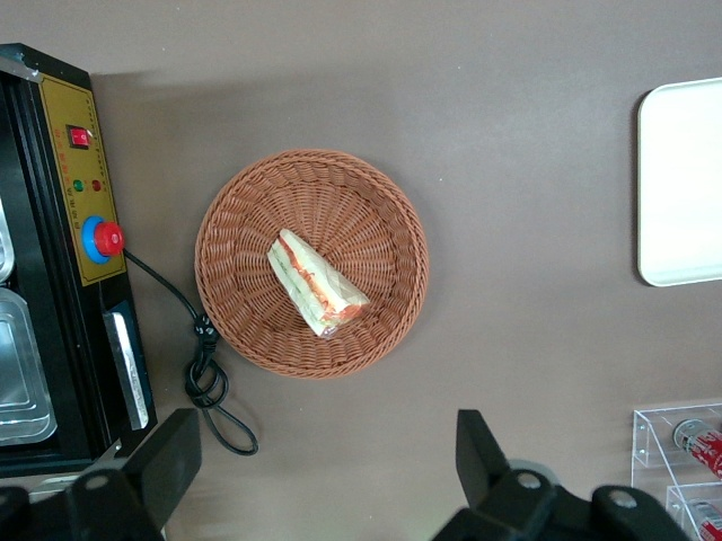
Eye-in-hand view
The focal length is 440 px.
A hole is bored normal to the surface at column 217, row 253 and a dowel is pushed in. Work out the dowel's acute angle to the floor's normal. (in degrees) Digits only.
59
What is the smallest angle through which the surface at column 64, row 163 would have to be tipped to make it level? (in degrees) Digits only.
88
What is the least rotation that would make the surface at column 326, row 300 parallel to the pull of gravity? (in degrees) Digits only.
48
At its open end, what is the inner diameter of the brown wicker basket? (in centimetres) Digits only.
27.3
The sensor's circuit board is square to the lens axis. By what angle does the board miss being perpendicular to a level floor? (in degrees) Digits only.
79
